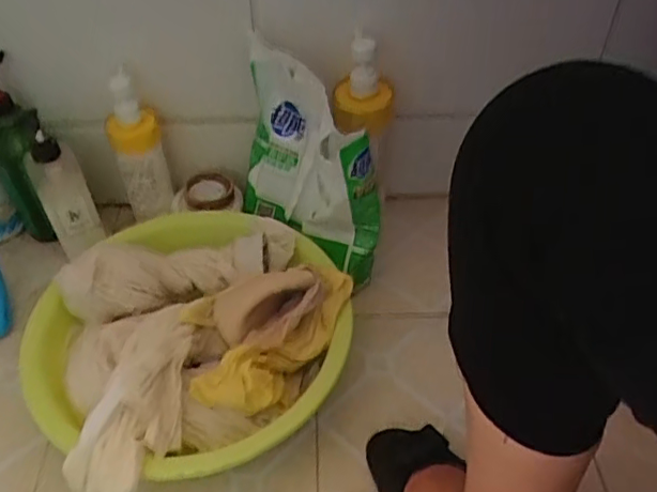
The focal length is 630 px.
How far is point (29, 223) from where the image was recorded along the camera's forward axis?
0.915 meters

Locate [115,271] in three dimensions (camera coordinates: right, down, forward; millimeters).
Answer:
(-234, 28, 691)

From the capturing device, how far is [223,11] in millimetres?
752

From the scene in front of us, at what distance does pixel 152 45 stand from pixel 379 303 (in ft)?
1.635

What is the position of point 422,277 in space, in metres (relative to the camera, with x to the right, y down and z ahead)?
(0.136, 0.046, 0.915)

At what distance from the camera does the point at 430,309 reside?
0.879m

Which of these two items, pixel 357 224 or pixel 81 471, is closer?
pixel 81 471

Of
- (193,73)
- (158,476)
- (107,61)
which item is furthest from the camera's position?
(107,61)

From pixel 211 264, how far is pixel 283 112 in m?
0.218

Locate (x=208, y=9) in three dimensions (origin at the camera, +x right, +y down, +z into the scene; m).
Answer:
(-0.147, -0.289, 0.771)

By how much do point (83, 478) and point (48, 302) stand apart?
0.205m

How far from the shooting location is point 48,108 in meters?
1.125

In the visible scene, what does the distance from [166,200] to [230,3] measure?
30.0 cm

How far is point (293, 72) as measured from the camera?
2.368 feet

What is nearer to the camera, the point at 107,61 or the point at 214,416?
the point at 214,416

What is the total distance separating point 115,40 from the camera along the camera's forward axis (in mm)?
964

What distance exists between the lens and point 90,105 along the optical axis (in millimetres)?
1094

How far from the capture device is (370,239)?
826 mm

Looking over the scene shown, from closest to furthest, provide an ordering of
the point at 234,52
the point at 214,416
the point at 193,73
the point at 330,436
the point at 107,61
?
the point at 214,416, the point at 330,436, the point at 234,52, the point at 193,73, the point at 107,61

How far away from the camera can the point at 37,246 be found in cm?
89.9

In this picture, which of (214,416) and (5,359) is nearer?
(214,416)

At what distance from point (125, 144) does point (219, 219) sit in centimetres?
18.0

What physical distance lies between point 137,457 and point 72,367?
140mm
